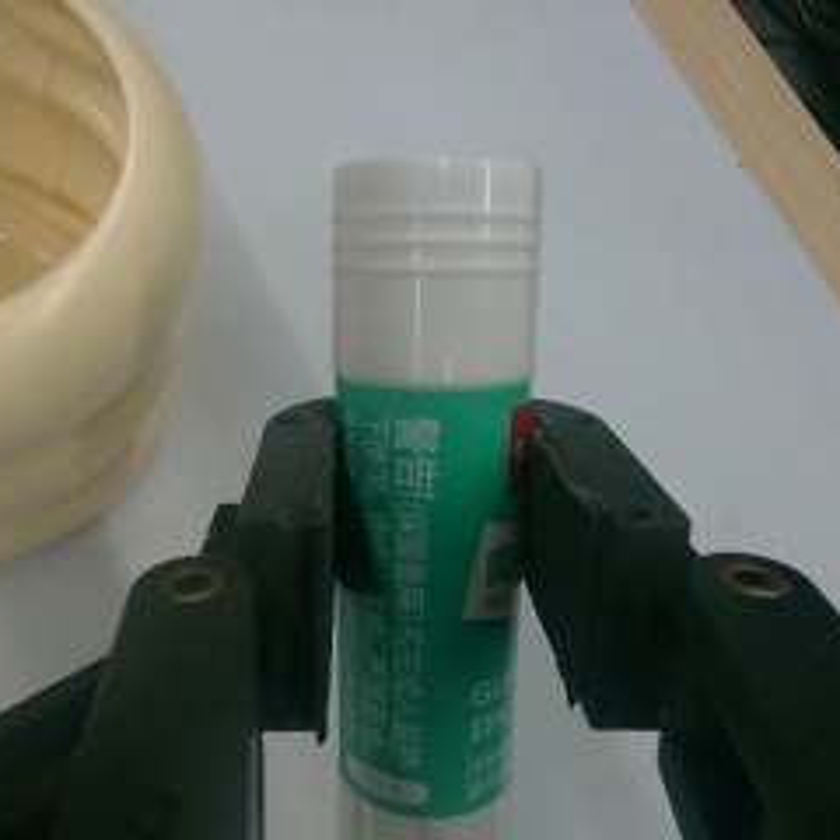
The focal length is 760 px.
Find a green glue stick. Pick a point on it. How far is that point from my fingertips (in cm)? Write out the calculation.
Where the fingertips would meet: pixel (422, 463), depth ≈ 11.2 cm
Green glue stick: pixel (432, 218), depth ≈ 8.4 cm
Forward = object depth − fingertip depth = 8.4 − 11.2 = -2.8 cm
Right of the fingertips ≈ -0.1 cm
Down from the fingertips ≈ -2.9 cm
Total distance = √(forward² + right² + down²) = √((-2.8)² + (-0.1)² + (-2.9)²) = 4.0 cm
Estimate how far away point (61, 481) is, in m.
0.145
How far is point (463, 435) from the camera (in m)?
0.088
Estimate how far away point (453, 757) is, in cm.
9.5
